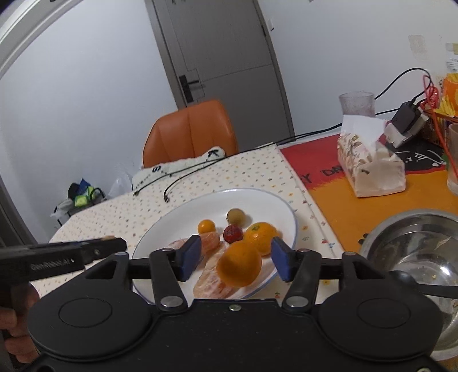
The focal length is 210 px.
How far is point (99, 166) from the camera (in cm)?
172.3
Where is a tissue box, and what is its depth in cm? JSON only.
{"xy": [374, 171], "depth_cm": 25.5}
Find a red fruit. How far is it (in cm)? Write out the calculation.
Position in the image: (232, 233)
Opposite edges: (222, 237), (242, 230)
Apparent size = √((242 − 222)² + (237 − 230)²) = 21 px
Real size ≈ 2.6 cm
Distance from the camera = focal length × real size ÷ apparent size = 210 × 2.6 ÷ 21 = 26.0 cm
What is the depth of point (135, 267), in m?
0.083
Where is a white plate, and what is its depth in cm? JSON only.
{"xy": [261, 205], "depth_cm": 28.6}
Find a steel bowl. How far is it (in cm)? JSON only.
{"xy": [417, 229], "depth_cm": 14.6}
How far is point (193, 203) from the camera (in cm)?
32.8
